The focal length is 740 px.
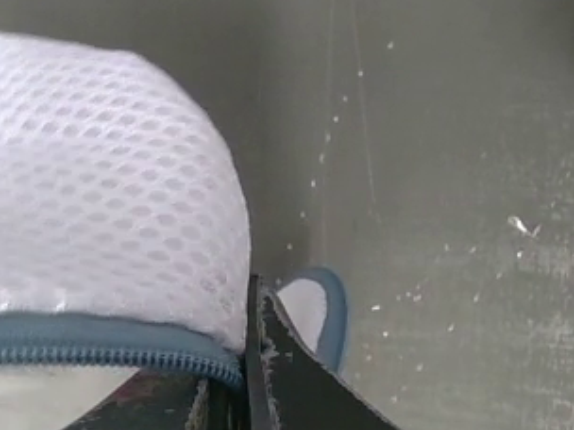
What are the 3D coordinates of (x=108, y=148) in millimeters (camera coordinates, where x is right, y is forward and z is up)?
(-28, 113, 10)

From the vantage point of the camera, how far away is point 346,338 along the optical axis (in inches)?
12.26

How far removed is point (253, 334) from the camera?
11.2 centimetres

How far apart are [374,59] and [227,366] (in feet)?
0.717

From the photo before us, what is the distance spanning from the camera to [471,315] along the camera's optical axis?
30.3cm

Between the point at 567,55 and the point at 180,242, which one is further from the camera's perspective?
the point at 567,55

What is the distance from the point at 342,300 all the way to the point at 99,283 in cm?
22.0

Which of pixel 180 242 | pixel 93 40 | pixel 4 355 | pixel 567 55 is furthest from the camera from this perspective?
pixel 93 40

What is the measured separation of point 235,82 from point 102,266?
8.54 inches

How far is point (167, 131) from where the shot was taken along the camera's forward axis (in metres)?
0.120

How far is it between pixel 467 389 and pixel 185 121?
222 mm

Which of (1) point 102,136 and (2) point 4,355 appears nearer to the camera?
(2) point 4,355

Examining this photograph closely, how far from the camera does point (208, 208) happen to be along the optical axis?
116mm

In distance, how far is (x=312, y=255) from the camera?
31.0 cm

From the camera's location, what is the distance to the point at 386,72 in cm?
29.8

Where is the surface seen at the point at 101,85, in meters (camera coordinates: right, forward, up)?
(-0.031, 0.122, 0.022)

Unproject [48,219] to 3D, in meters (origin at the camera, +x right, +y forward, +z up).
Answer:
(-0.033, 0.102, -0.001)

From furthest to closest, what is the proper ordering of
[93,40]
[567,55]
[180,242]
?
[93,40]
[567,55]
[180,242]

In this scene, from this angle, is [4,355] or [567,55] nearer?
[4,355]

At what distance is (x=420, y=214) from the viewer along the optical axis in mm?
302

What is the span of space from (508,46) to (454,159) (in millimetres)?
49

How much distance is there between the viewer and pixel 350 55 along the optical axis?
299mm

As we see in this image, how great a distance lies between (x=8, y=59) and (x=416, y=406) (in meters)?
0.238
